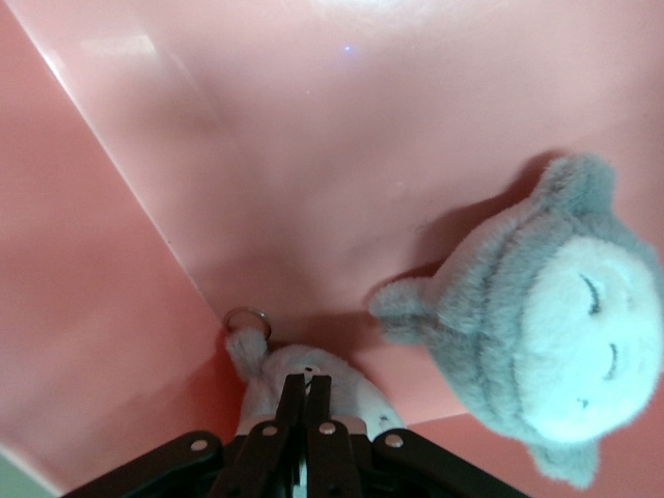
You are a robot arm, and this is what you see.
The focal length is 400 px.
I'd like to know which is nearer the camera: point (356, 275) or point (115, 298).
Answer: Point (115, 298).
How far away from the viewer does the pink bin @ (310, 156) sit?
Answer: The camera is 16.3 centimeters from the pink bin @ (310, 156).
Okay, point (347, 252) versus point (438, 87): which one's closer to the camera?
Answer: Pretty sure it's point (438, 87).
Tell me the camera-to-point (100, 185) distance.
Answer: Somewhere near 16.0 centimeters.
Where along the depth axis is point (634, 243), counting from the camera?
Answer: Roughly 13.1 centimeters from the viewpoint.
